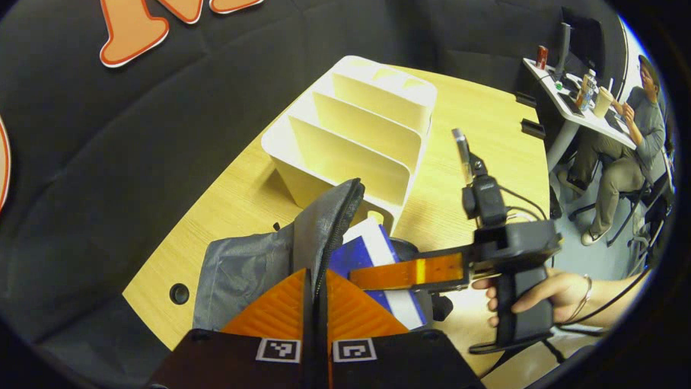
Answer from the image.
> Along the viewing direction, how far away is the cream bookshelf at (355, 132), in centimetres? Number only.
48.9
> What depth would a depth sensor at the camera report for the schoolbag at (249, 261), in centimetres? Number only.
40.8
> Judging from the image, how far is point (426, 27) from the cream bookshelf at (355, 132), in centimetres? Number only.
86.0
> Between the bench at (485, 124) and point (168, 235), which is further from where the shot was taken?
bench at (485, 124)
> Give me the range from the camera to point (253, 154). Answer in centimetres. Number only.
58.7
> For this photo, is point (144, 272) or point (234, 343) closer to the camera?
point (234, 343)
